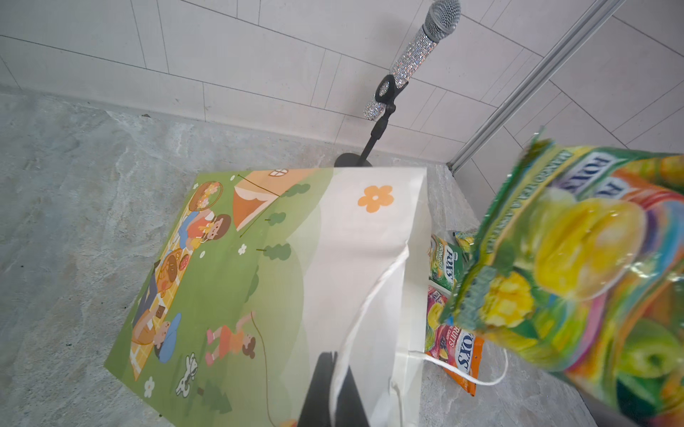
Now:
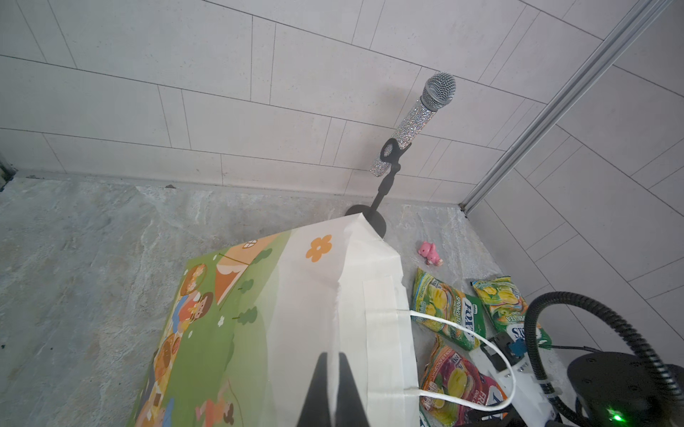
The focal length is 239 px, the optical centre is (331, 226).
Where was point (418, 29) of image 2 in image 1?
out of view
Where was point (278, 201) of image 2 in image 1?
[266, 142]
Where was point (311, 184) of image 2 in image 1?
[300, 128]
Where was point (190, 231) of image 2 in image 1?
[171, 162]
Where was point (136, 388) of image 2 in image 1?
[120, 308]
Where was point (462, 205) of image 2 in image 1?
[449, 164]
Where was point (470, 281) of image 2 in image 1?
[453, 232]
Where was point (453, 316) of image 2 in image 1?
[435, 260]
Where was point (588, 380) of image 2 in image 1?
moved
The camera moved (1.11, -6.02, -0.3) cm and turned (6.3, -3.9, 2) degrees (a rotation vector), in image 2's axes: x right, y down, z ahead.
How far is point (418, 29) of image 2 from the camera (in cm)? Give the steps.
Same point in image 1: out of view, so can't triangulate
Estimated depth ≈ 44.2 cm
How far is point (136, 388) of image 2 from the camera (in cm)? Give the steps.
Same point in image 1: (120, 308)
Lens distortion: small, but non-square pixels can throw off triangulation
Estimated depth ≈ 32.0 cm
